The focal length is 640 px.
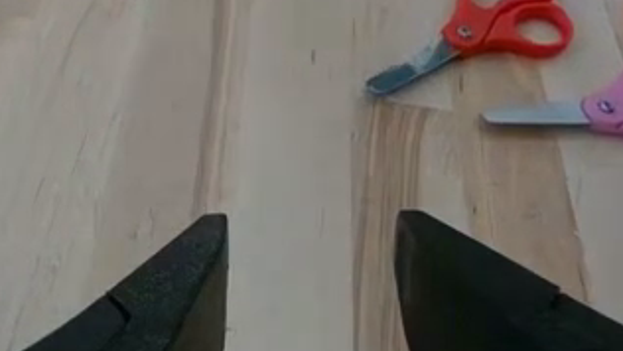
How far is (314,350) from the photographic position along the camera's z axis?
0.203 meters

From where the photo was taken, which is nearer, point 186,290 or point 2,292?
point 186,290

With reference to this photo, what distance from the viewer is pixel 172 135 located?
23.1cm

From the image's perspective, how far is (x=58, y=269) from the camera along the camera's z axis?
0.647 feet

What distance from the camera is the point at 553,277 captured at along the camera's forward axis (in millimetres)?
235

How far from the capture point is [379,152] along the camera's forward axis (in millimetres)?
246

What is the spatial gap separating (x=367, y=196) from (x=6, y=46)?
0.149m

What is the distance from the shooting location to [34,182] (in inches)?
8.26

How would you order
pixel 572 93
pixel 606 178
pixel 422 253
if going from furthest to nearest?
1. pixel 572 93
2. pixel 606 178
3. pixel 422 253

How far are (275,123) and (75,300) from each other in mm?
96

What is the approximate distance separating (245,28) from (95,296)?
0.127 meters

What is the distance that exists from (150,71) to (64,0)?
5.2cm

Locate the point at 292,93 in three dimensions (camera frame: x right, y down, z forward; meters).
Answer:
(-0.008, -0.033, 0.252)

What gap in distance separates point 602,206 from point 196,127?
15.8cm

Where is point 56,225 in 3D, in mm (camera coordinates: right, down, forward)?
(-84, 16, 204)

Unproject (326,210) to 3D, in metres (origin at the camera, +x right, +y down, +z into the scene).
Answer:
(0.005, 0.012, 0.229)

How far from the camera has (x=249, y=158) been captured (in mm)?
232

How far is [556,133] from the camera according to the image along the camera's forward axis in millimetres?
270

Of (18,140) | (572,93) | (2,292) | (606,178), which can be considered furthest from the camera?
(572,93)

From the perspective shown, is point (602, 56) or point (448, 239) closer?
point (448, 239)

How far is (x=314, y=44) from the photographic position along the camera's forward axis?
10.54 inches

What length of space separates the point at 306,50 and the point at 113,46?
79mm
